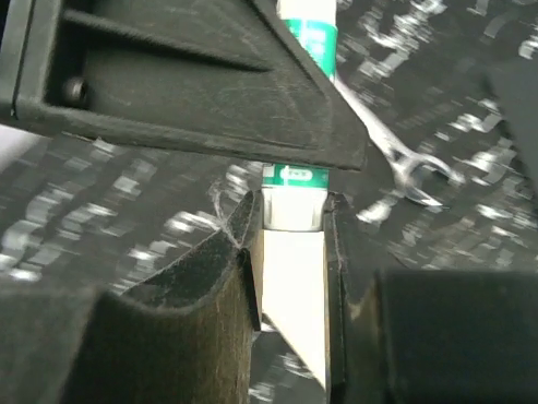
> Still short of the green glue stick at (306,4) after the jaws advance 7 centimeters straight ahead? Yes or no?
No.
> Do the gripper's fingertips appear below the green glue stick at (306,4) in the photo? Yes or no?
Yes.
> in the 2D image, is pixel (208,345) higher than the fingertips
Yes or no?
No.
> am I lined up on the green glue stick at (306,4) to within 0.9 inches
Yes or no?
No.
